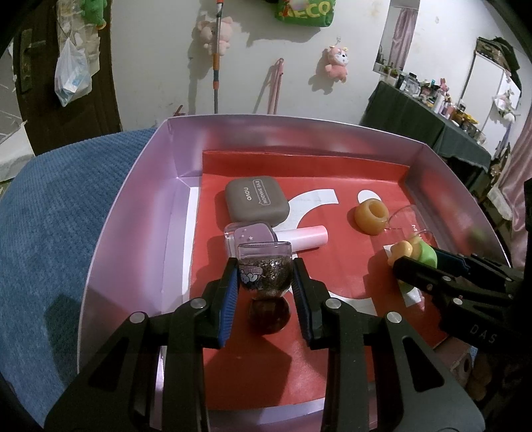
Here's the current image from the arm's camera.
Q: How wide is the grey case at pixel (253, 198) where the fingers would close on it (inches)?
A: 1.9
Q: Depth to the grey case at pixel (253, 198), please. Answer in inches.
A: 6.5
